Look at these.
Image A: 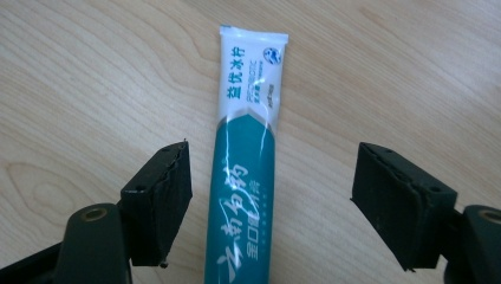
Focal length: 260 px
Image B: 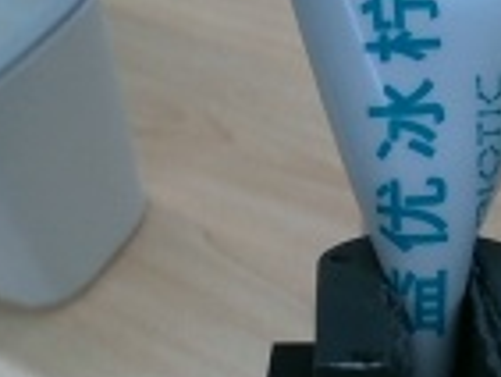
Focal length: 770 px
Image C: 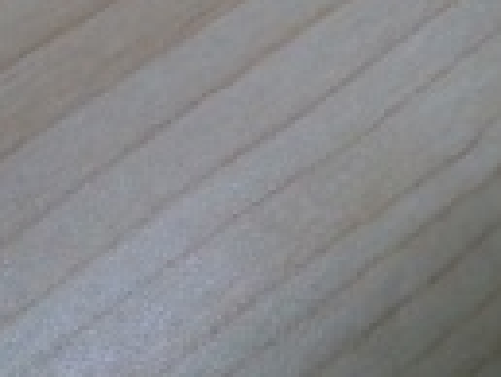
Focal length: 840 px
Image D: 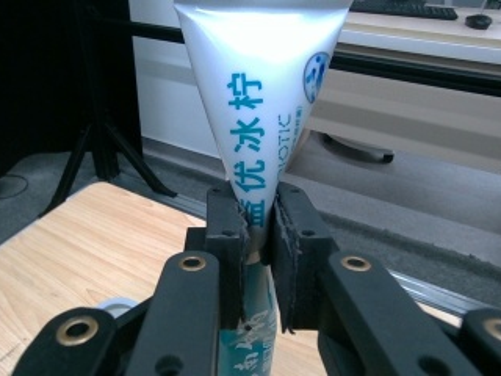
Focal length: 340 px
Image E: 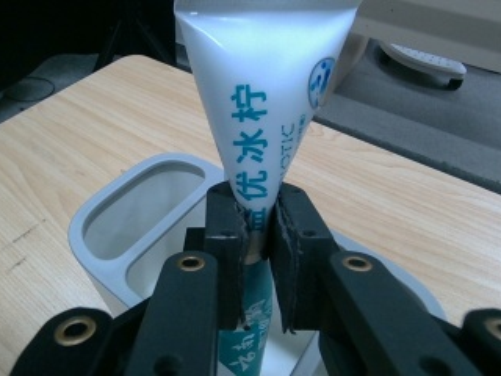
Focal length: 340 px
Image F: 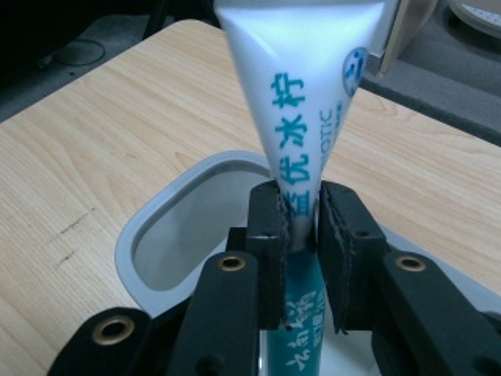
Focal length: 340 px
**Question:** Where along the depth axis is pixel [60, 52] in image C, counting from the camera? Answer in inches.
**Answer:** 4.5 inches

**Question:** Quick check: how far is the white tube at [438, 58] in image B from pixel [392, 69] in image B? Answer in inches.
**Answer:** 0.2 inches

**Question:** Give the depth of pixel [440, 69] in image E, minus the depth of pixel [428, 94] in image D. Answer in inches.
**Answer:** 15.4 inches

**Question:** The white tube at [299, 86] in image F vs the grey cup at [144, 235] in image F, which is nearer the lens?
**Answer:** the white tube

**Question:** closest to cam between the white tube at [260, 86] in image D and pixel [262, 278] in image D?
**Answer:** the white tube at [260, 86] in image D

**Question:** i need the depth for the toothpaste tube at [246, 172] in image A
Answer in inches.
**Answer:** 5.2 inches

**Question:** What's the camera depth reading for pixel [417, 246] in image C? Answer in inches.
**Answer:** 4.4 inches

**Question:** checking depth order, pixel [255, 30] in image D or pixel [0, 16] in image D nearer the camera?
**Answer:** pixel [255, 30] in image D

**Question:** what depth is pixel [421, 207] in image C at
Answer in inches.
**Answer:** 4.5 inches

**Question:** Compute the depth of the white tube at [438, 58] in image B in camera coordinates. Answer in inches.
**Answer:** 3.1 inches

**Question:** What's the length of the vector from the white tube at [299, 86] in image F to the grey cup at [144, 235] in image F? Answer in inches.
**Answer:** 3.6 inches

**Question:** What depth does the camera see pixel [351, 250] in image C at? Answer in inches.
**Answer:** 4.4 inches

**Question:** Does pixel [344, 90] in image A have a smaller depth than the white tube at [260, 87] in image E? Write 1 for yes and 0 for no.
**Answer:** 0

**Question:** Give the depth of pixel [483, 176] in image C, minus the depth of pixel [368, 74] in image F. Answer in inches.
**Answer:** -48.0 inches

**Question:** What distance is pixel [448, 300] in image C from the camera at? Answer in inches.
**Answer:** 4.3 inches

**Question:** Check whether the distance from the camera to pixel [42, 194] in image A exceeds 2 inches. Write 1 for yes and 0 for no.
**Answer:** 1

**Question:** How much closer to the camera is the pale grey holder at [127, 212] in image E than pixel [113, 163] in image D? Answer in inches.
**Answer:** 54.0 inches

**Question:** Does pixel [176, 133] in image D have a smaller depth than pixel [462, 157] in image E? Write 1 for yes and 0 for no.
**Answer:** 0

